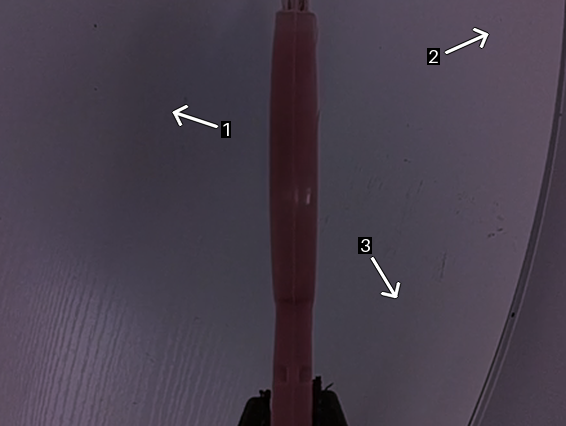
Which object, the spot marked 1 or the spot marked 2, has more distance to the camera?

the spot marked 2

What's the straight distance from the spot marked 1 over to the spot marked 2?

25.3 cm

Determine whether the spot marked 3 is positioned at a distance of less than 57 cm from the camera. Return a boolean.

true

